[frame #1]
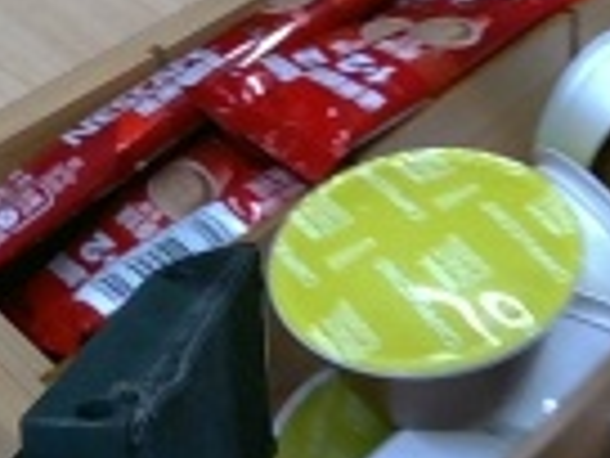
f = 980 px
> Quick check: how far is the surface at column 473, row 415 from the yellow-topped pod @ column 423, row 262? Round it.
3 centimeters.
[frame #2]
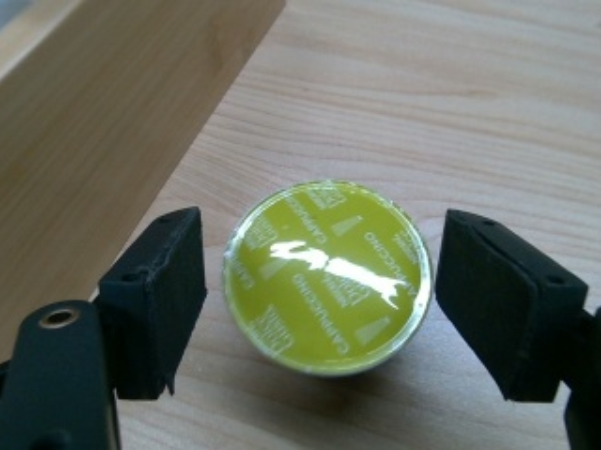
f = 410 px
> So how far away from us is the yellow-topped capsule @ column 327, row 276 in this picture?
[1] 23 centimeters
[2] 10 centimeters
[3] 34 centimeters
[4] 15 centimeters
[2]
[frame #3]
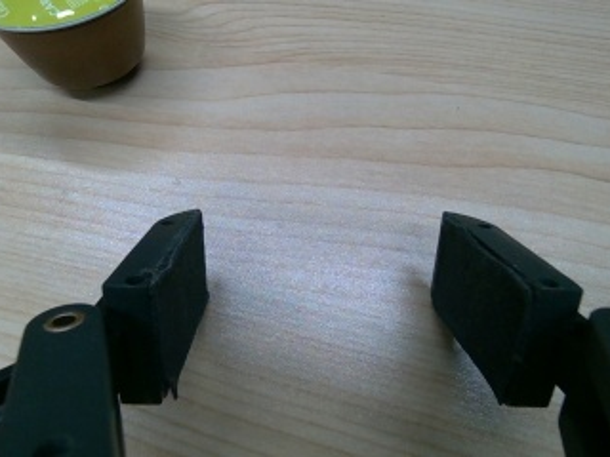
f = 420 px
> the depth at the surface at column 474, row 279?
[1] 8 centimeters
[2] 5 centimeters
[1]
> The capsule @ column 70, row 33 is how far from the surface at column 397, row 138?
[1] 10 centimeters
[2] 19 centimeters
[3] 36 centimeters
[1]
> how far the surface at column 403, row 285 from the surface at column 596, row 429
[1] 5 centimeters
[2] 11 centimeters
[1]
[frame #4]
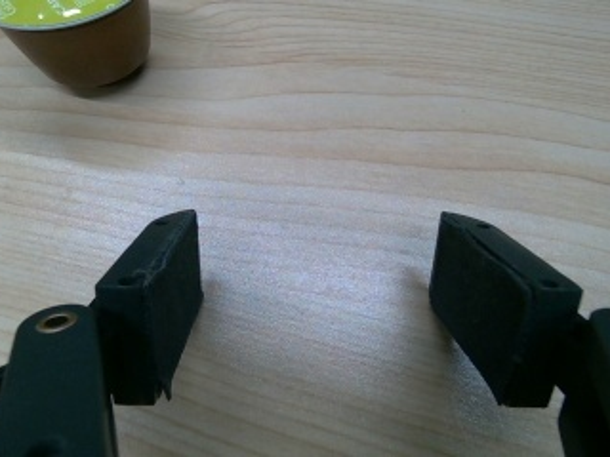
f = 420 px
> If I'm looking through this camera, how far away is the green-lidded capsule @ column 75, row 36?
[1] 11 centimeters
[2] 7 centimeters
[1]
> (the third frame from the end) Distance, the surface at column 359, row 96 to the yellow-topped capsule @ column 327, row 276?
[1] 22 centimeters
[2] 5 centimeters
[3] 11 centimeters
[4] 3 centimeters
[3]
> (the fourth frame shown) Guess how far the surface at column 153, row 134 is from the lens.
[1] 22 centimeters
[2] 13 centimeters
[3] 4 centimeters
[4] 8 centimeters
[2]
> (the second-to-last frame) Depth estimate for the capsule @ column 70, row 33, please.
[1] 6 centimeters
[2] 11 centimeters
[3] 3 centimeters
[2]
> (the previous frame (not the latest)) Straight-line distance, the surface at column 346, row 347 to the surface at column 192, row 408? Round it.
4 centimeters.
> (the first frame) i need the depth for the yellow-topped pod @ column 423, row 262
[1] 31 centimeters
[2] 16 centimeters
[2]
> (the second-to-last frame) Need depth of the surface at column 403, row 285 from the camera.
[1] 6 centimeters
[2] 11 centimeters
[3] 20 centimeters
[2]
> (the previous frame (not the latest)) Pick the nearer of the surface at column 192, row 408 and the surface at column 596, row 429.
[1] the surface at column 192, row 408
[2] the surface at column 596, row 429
[2]
